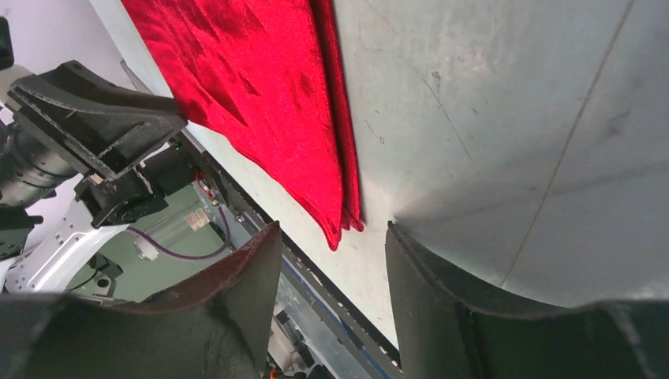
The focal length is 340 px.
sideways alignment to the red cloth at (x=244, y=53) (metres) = left: 0.040
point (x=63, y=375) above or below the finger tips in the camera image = below
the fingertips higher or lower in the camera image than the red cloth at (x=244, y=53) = lower
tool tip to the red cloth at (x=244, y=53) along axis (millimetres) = 65
